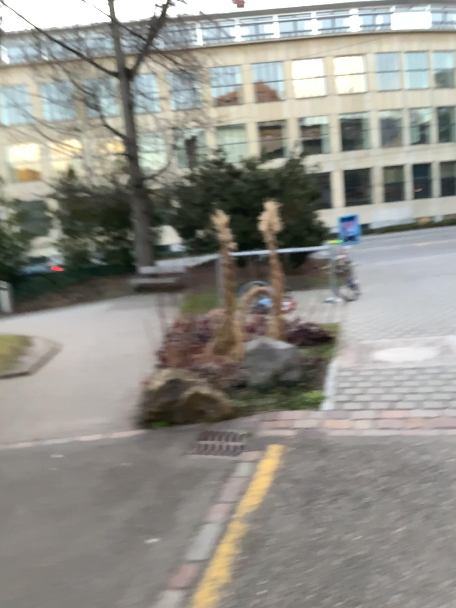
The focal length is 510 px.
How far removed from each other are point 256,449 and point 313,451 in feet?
1.34

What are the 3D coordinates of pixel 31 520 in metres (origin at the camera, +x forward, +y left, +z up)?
(2.88, 1.10, -1.25)

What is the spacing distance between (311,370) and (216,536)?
2.49 meters

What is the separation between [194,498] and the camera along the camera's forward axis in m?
2.98

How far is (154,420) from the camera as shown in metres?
4.27

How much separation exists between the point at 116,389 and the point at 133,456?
1.35 meters

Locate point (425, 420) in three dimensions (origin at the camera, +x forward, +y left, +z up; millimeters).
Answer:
(3746, -1450, -901)

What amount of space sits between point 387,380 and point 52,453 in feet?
9.47

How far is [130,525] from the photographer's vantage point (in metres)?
2.75

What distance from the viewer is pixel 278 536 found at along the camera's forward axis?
2.51m

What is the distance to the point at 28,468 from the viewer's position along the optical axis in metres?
3.58

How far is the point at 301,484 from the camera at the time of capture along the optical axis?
9.90 feet

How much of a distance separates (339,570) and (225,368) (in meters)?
2.85

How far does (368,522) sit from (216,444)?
1456mm

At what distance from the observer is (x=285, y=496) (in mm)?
2898

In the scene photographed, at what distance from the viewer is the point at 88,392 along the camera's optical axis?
16.1ft

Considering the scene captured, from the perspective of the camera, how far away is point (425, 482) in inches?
113

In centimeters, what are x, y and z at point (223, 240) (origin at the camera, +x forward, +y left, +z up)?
(490, 4, 55)
